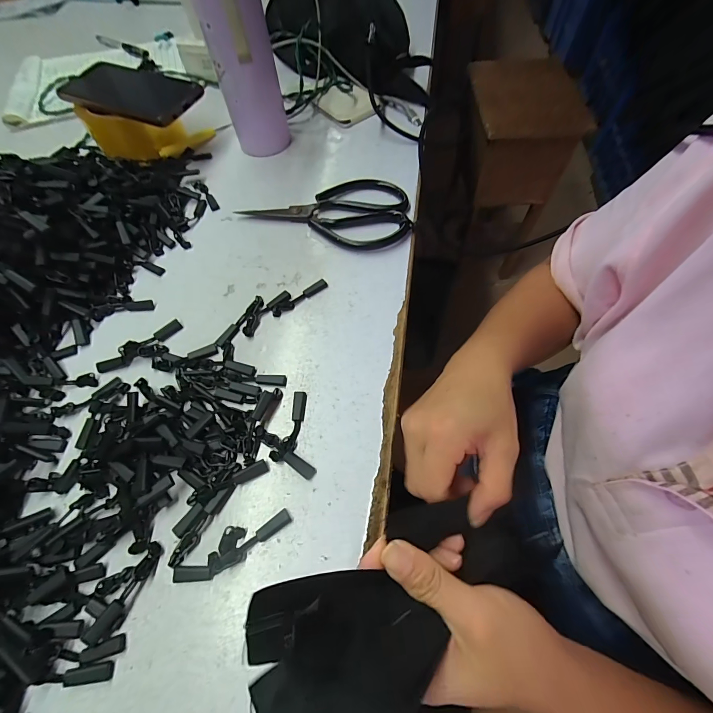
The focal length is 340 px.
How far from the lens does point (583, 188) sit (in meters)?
1.507

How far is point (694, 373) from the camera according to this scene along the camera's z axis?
0.180 m

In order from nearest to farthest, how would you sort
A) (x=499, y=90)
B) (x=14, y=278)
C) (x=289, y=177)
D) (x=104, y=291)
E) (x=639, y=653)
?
(x=639, y=653) < (x=14, y=278) < (x=104, y=291) < (x=289, y=177) < (x=499, y=90)

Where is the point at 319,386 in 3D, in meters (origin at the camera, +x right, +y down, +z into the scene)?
(-0.031, 0.024, 0.276)

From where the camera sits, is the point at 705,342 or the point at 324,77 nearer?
the point at 705,342

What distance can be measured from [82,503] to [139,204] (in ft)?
0.936

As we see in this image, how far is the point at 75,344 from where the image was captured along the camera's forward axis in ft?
0.985

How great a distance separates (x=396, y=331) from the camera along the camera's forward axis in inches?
11.63

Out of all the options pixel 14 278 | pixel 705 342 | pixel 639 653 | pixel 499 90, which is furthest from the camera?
pixel 499 90

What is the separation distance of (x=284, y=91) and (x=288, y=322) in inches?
14.22

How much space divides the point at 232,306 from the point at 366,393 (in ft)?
0.498

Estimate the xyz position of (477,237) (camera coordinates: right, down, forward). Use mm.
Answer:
(401, -393, 1113)

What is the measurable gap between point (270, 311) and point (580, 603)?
1.114ft

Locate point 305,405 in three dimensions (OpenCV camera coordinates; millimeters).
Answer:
(-41, 39, 268)

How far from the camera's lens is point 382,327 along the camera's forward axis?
0.297m

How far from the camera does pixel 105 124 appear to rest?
1.240 ft

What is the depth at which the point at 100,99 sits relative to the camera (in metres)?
0.375

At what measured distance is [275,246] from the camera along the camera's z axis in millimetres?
347

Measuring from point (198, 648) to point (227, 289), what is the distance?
272mm

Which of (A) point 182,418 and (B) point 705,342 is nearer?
(B) point 705,342

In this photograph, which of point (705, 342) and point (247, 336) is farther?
point (247, 336)

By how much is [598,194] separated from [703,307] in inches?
67.75

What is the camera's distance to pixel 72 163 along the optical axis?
0.324 metres
